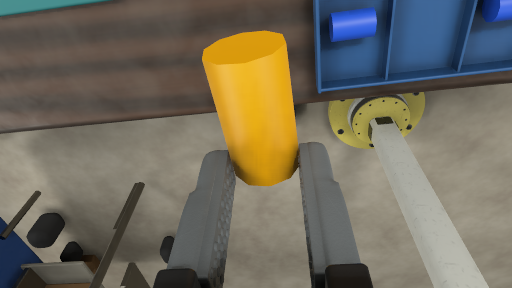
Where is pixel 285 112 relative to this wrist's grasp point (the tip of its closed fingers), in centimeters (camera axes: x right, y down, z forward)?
(0.6, -1.8, -2.3)

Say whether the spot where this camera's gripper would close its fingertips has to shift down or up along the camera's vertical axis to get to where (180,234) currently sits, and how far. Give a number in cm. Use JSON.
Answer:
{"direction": "down", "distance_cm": 2.0}

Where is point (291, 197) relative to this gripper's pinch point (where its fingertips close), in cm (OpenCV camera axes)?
(17.7, 26.5, 147.7)

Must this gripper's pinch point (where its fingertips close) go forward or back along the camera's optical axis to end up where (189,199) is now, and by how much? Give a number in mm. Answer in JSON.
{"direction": "back", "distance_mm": 24}

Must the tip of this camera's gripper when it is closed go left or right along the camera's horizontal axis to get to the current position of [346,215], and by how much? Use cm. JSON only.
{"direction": "right", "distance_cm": 2.2}

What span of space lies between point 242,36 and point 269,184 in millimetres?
54

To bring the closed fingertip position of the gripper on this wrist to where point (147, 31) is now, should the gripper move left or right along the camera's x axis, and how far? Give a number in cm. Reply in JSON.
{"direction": "left", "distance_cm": 12.1}

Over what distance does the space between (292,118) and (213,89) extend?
3.0 cm

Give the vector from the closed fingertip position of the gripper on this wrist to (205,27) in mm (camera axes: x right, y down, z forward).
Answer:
(-57, -131, 205)

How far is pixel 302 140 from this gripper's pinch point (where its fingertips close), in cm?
127.3

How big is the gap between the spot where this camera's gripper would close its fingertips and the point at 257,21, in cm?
24.0

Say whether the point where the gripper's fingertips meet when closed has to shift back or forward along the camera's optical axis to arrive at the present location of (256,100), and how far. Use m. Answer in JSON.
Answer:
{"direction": "back", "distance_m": 0.032}

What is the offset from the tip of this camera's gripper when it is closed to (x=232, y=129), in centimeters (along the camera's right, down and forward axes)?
(-1.2, -1.2, -2.2)

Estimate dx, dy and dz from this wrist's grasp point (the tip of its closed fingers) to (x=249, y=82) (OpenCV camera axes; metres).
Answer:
(-0.006, -0.026, -0.036)

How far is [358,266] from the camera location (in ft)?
0.255

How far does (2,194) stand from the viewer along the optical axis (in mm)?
1671

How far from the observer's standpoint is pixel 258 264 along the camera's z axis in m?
1.984

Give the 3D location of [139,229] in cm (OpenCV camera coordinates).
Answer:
(-66.7, 49.0, 181.1)

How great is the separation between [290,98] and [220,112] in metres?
0.024

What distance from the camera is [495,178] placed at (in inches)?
58.32
